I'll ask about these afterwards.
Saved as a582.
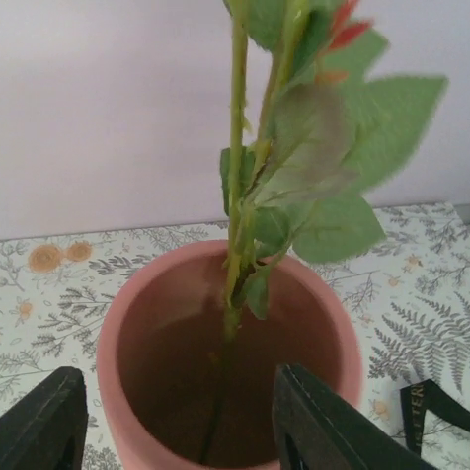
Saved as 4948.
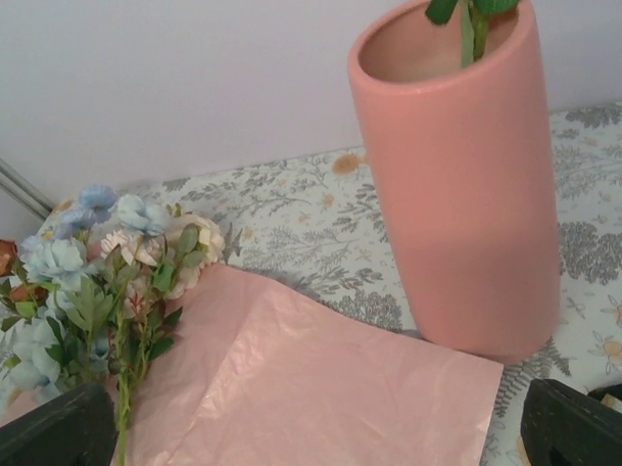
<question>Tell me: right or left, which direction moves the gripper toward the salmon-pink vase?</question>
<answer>right</answer>
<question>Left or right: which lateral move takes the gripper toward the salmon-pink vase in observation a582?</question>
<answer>left</answer>
